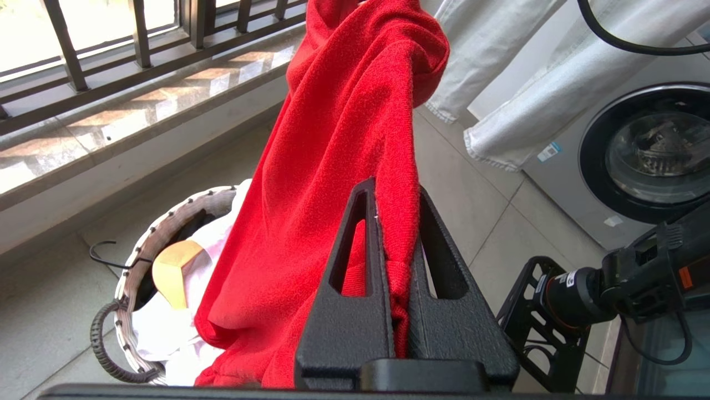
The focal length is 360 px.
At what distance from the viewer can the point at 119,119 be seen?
2.387 feet

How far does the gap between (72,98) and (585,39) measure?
0.94 m

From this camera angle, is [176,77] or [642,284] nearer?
[642,284]

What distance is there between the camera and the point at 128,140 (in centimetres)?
73.1

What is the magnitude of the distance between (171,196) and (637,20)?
1074 millimetres

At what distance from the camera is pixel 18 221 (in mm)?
671

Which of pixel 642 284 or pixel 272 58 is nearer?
pixel 642 284

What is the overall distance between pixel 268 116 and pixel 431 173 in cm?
64.7

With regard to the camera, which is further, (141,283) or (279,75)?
(279,75)

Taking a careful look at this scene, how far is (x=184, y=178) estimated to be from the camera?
3.349ft

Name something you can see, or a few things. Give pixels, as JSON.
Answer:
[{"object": "laundry basket", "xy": [139, 250]}]

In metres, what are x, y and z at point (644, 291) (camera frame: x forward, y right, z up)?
(0.467, 0.380, -0.114)

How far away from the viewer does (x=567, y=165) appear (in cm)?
136.6

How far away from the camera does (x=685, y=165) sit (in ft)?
4.11

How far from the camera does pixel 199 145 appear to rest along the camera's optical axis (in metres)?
0.98

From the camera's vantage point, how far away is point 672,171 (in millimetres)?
1277

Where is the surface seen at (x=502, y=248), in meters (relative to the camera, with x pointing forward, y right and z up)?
(1.343, 0.552, -0.160)

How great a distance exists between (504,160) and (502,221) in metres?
0.60
